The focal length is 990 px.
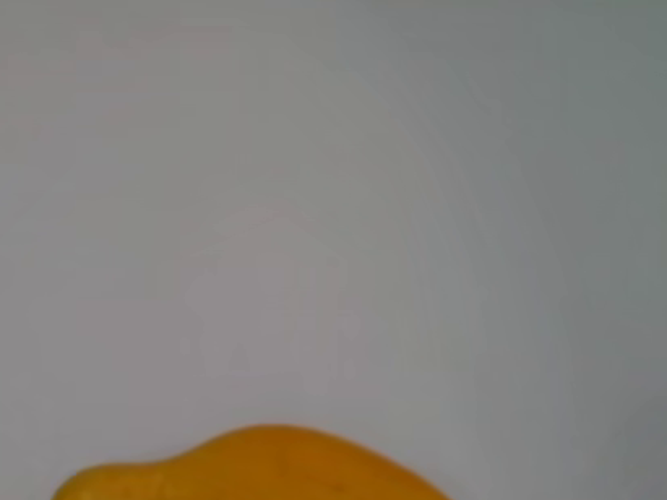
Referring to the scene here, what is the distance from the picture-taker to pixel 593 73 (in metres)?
0.433

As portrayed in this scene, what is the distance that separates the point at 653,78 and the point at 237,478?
0.970 ft

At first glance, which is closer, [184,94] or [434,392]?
[434,392]

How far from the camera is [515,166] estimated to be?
1.211 feet

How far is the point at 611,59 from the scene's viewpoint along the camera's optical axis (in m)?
0.446

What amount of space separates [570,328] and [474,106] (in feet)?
0.408

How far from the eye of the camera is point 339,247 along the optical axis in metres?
0.319

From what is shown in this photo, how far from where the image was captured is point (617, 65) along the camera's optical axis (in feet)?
1.448

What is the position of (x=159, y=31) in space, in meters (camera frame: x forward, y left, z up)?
(0.407, 0.072, 0.091)

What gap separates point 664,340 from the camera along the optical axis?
308 millimetres

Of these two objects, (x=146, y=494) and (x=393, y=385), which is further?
(x=393, y=385)

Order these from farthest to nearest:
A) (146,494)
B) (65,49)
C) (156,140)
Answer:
(65,49) → (156,140) → (146,494)

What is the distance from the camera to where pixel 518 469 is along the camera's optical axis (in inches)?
10.28

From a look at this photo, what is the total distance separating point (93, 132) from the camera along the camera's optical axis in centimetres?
34.6

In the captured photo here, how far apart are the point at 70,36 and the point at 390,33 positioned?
13.7cm

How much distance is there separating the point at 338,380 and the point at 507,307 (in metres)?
0.065

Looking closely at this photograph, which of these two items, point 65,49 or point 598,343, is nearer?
point 598,343

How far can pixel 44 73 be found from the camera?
36.9 cm

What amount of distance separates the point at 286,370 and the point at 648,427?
0.329 feet

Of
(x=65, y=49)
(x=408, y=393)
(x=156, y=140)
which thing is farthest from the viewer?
(x=65, y=49)

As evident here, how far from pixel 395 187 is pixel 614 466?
125 mm

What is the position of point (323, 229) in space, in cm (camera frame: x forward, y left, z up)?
(32.4, 0.3, 0.7)

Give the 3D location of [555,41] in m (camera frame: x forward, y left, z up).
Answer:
(0.452, -0.099, 0.094)
